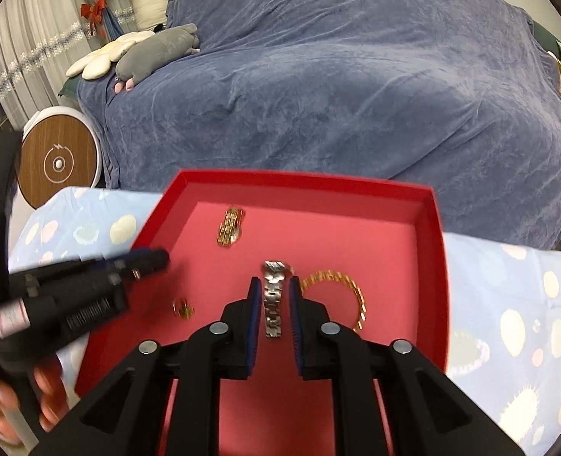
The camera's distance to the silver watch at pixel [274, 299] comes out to 17 cm.
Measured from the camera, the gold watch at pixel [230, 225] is 21 cm away.
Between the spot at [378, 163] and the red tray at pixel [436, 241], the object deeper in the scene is the spot at [378, 163].
